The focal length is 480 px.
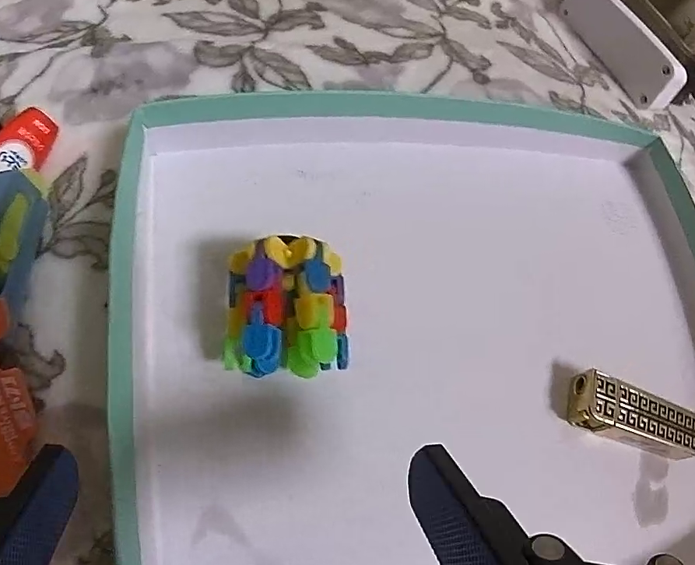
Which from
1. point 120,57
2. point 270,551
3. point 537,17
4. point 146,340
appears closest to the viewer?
point 270,551

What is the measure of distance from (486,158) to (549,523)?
16.7 cm

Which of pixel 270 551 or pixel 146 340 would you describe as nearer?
pixel 270 551

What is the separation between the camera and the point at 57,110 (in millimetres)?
198

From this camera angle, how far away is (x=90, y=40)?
22.4cm

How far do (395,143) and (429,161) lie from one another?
18 millimetres

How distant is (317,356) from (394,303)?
0.05 m

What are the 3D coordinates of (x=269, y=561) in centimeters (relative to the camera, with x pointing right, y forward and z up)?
(-2.2, 13.8, -9.2)

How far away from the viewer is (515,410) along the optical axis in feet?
0.58

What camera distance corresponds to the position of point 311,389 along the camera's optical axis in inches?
6.49

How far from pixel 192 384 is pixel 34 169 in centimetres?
12.0

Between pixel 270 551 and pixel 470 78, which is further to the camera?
pixel 470 78

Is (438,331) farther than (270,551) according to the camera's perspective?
Yes

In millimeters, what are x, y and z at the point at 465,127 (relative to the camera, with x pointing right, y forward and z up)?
(59, 219, 74)

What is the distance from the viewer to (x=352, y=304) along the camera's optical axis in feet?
0.59

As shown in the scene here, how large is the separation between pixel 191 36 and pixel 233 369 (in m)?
0.19

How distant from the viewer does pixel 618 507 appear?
0.17 meters

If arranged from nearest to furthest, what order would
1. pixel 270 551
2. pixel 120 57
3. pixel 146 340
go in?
pixel 270 551
pixel 146 340
pixel 120 57

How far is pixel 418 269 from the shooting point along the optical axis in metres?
0.19

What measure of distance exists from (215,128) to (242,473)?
5.43 inches

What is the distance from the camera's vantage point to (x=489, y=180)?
22.3 cm

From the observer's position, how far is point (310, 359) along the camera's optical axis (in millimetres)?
141

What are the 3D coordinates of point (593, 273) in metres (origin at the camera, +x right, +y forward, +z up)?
(0.123, 0.214, 0.007)
